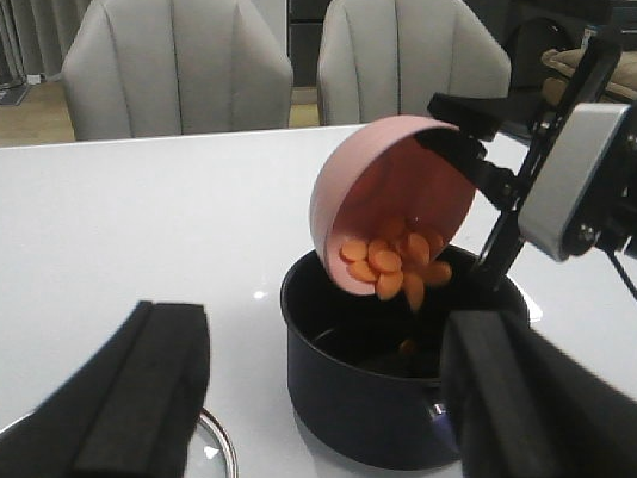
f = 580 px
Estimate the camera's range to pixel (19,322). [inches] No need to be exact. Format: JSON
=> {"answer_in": 20}
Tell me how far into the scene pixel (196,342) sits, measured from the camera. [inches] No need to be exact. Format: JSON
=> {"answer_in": 4}
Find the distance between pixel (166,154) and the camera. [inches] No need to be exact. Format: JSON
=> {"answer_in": 33}
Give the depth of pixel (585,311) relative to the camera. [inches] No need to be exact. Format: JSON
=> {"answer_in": 21}
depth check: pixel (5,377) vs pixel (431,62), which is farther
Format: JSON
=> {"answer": "pixel (431,62)"}
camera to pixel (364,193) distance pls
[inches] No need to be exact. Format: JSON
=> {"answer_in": 17}
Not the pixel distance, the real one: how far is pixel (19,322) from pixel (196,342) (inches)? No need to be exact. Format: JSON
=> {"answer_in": 19}
